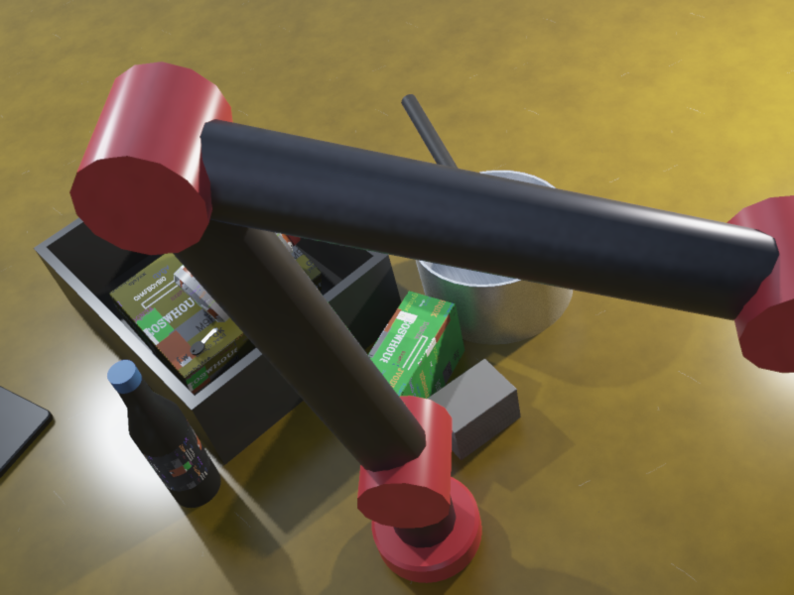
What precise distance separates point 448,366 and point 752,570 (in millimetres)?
407

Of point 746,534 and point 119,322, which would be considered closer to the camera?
point 746,534

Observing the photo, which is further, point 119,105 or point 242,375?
point 242,375

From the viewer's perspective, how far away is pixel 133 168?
1.928 ft

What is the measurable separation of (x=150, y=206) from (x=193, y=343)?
594mm

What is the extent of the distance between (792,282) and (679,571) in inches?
17.06

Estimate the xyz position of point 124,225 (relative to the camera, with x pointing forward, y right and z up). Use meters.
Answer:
(0.628, -0.180, 0.047)

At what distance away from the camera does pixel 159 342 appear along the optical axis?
1185 millimetres

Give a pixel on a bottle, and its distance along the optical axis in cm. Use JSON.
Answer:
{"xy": [165, 438], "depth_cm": 101.5}

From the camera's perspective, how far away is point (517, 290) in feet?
3.664

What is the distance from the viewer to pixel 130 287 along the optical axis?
121.6cm

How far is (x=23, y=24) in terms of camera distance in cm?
194.5

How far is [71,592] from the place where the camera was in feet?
3.520

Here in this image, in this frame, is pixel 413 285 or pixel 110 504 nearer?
pixel 110 504

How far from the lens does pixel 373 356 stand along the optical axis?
109.8 cm

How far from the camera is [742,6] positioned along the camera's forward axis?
1.557 meters

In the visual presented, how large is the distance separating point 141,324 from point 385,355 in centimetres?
32.5

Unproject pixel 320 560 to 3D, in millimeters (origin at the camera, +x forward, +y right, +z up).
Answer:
(1044, -84, -289)
